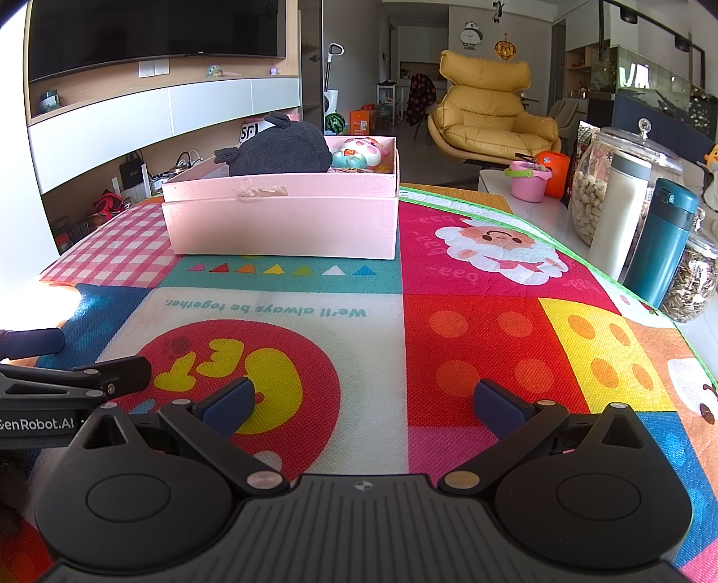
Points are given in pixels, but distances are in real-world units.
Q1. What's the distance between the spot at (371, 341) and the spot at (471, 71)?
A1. 2.305 meters.

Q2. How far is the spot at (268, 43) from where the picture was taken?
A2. 1.438 meters.

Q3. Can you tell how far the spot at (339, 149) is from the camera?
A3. 0.344 meters.

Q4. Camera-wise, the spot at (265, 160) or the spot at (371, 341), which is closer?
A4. The spot at (371, 341).

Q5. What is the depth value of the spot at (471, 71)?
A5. 1.735 meters.

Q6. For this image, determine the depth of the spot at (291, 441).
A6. 0.131 meters.

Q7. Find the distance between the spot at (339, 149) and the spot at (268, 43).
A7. 1.789 meters.

